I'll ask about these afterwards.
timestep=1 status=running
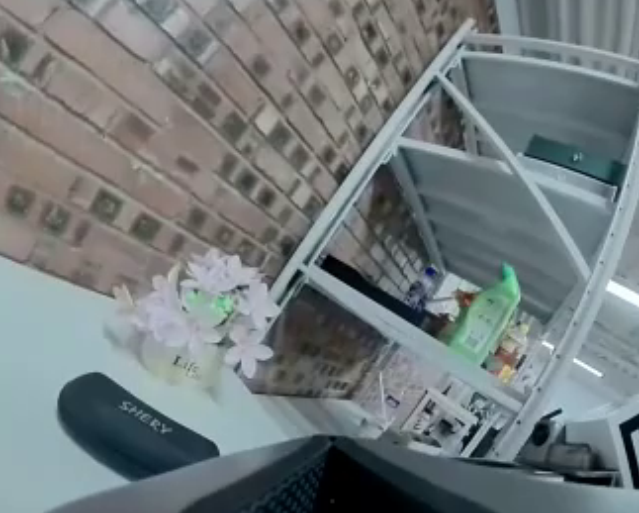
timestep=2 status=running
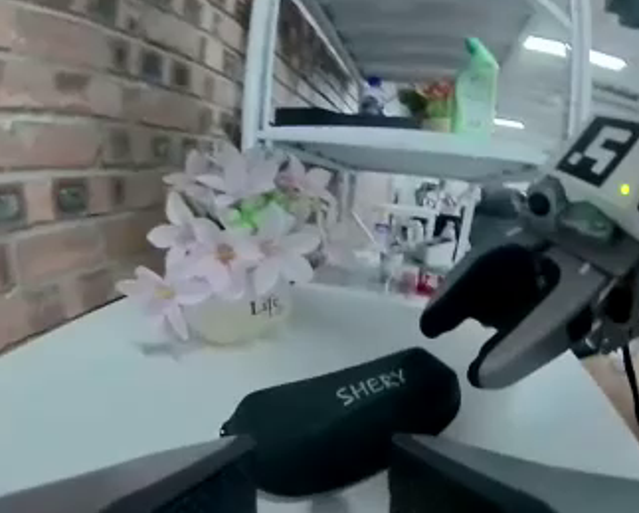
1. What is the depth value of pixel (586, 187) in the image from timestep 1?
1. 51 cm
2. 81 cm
1
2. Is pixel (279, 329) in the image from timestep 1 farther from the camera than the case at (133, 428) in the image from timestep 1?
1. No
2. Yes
2
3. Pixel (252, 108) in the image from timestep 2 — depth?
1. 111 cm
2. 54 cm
2
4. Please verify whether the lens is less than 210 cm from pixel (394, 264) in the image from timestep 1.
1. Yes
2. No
1
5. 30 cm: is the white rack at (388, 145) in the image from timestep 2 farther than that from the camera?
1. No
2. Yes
2
